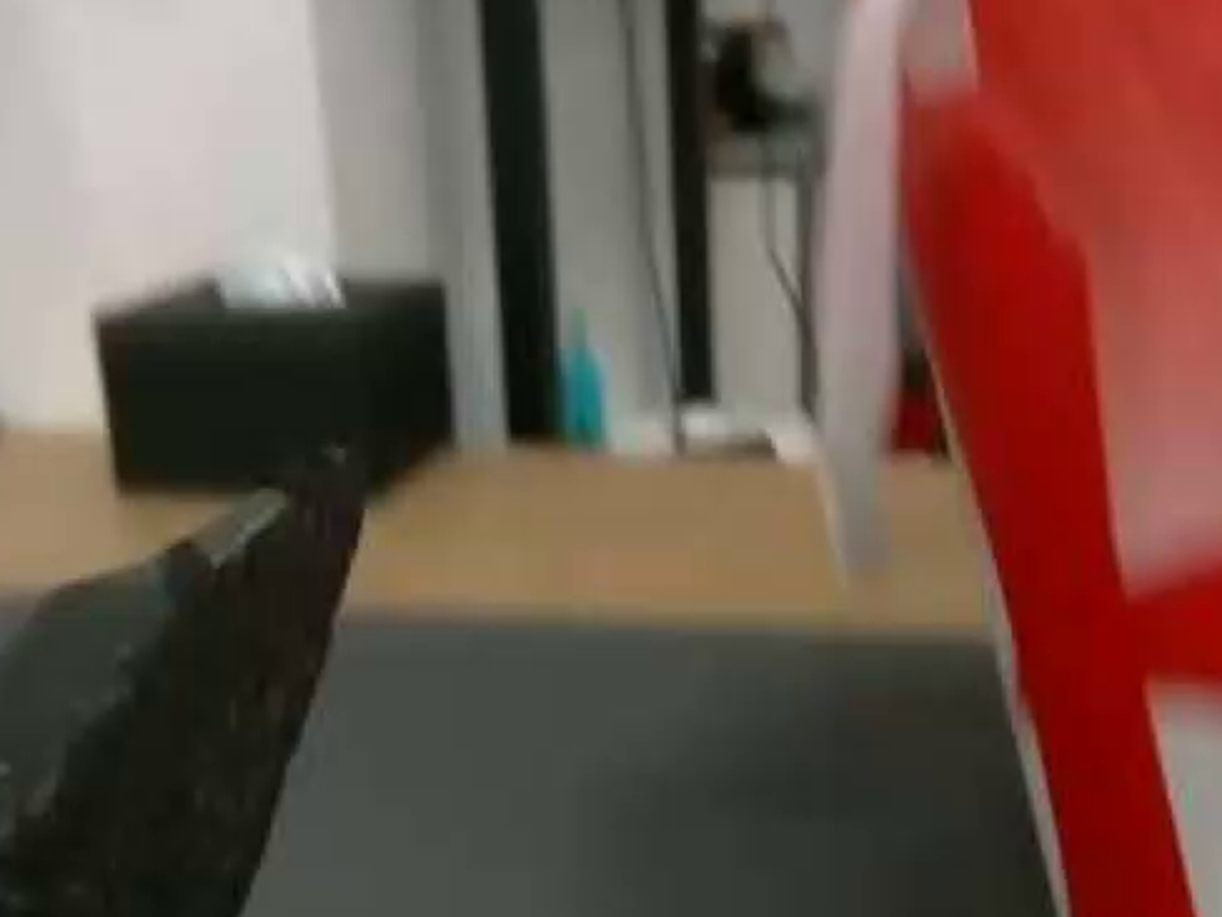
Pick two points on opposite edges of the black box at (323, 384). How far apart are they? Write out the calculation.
True size ≈ 22.6 cm
Opposite edges: (103, 384), (449, 384)
Size in pixels = 449 - 103 = 346 px
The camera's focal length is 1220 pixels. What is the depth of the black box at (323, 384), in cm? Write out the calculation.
Depth = focal length * true size / size in pixels = 1220 * 22.6 / 346 = 79.7 cm
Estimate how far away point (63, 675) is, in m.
0.086
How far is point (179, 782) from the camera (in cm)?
8.9
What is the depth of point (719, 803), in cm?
48.6
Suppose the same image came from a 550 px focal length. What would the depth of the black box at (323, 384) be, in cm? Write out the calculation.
Depth = focal length * true size / size in pixels = 550 * 22.6 / 346 = 35.9 cm
